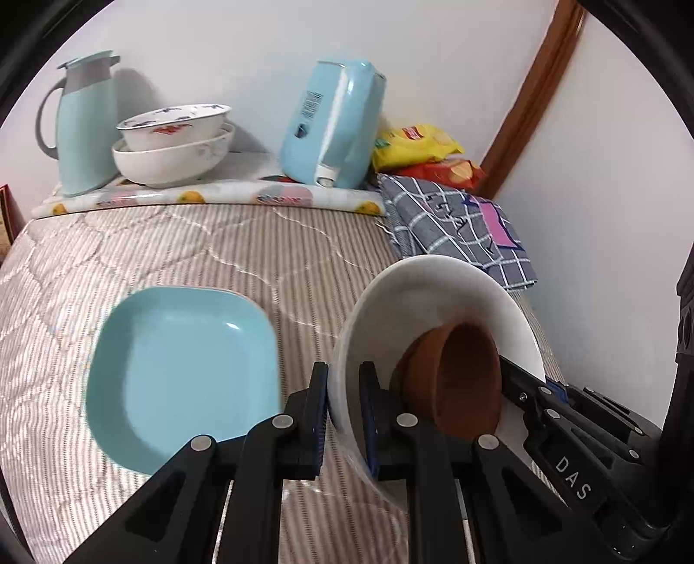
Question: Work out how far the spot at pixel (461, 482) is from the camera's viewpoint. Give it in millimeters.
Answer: Approx. 66 millimeters

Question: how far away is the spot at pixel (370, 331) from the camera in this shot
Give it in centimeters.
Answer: Approx. 12.1 centimeters

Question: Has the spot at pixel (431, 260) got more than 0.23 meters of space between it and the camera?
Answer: No

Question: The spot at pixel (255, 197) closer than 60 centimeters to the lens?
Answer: Yes

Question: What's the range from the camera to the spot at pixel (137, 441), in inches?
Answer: Approx. 4.9 inches

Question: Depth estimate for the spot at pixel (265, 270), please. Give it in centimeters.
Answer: Approx. 27.0 centimeters

